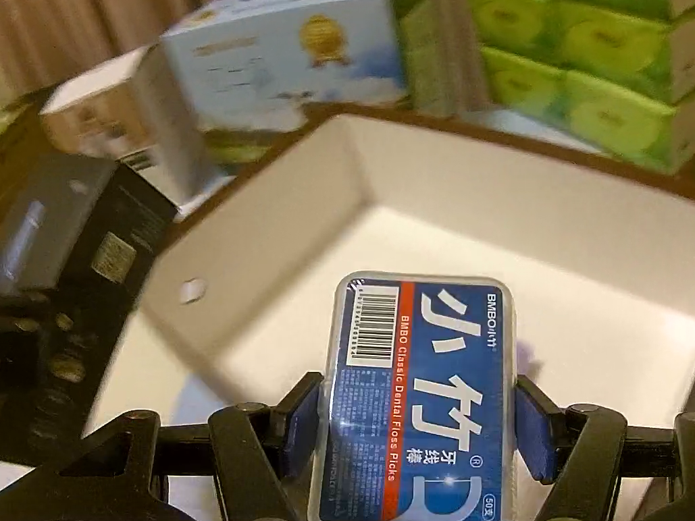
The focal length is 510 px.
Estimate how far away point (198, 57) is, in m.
0.478
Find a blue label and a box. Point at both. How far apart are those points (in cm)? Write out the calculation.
Blue label: at (415, 434), depth ≈ 11.7 cm
Box: at (351, 36), depth ≈ 41.9 cm
Offset in the image plane ≈ 25.3 cm
Depth offset = 41.9 − 11.7 = 30.2 cm
Total distance = √(offset in the image plane² + depth offset²) = √(25.3² + 30.2²) = 39.4 cm
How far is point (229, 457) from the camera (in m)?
0.075
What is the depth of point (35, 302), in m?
0.133
